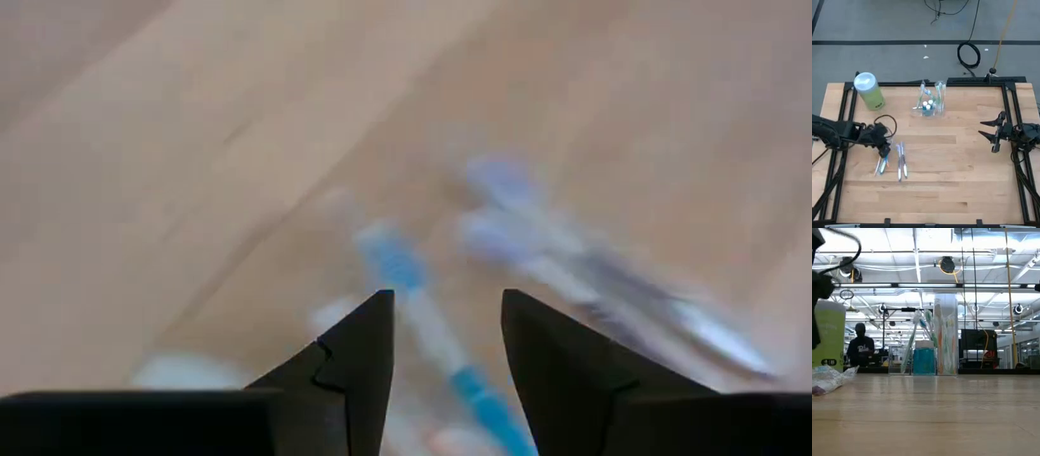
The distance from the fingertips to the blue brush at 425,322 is 2.5 inches.
